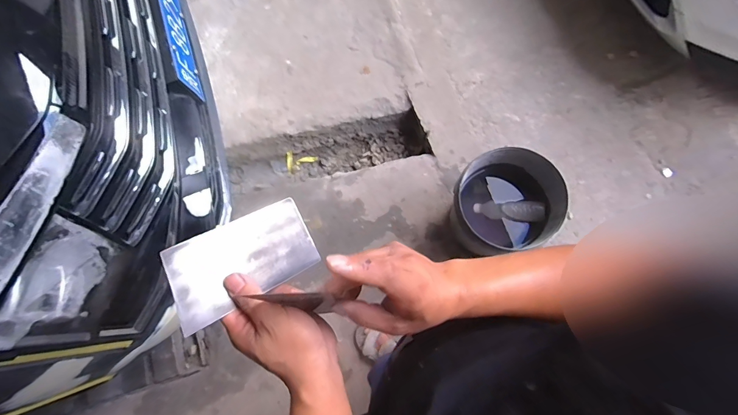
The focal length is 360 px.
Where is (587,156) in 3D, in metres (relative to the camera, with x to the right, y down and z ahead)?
(0.895, -0.211, 1.470)

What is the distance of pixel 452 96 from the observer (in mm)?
1512

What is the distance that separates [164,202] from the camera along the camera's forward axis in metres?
0.885

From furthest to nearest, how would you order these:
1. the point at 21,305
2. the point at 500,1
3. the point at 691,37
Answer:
1. the point at 500,1
2. the point at 691,37
3. the point at 21,305

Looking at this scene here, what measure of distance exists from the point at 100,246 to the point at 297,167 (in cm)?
102.6

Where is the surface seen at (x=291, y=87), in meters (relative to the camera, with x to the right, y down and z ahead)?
(-0.338, -0.524, 1.562)

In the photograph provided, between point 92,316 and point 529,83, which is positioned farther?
point 529,83

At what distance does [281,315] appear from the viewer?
30.6 cm

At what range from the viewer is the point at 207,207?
0.996m

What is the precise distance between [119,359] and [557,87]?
6.094 ft

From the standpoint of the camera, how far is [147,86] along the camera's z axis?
846 mm

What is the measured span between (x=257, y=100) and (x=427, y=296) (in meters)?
1.488

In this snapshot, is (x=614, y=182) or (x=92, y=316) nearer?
(x=92, y=316)

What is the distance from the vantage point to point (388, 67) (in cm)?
153.3

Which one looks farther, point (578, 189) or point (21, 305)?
point (578, 189)

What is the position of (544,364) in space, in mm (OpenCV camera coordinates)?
(134, 120, 273)

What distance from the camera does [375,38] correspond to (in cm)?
156.8

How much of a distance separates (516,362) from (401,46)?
149.6 centimetres

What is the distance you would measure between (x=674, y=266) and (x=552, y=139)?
0.695 m

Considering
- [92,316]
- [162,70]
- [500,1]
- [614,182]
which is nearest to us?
[92,316]

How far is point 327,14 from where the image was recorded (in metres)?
1.592

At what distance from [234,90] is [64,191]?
107.4cm

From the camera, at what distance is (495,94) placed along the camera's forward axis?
1.508 metres
